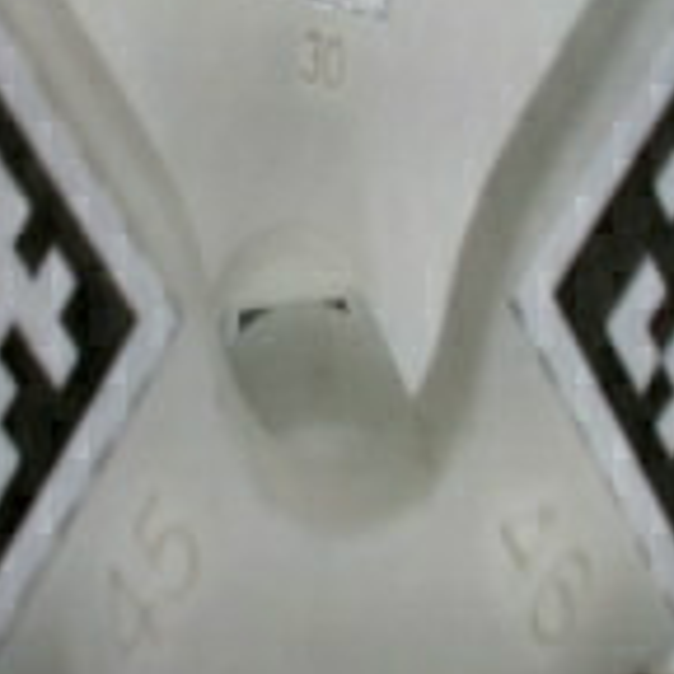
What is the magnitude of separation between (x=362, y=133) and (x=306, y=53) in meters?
0.02

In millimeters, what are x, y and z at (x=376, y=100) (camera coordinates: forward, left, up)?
(173, -9, 31)

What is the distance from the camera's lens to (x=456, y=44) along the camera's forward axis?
173 millimetres

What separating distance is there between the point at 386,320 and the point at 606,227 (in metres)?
0.12

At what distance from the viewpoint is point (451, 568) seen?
0.06m

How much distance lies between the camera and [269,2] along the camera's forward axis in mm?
168

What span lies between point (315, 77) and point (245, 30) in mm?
17

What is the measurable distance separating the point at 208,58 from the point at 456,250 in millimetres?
64

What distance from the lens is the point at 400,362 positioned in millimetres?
180

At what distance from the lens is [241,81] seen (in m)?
0.17

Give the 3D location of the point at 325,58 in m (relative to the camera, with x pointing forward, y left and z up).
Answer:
(0.170, 0.003, 0.036)

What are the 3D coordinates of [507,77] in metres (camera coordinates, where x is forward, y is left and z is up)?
(0.175, -0.039, 0.034)

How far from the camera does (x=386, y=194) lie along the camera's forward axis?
17.6 centimetres

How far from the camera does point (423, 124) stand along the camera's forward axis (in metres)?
0.17

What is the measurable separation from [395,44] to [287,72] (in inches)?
0.98

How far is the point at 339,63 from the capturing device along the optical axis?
171 mm

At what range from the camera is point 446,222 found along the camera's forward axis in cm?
17.8
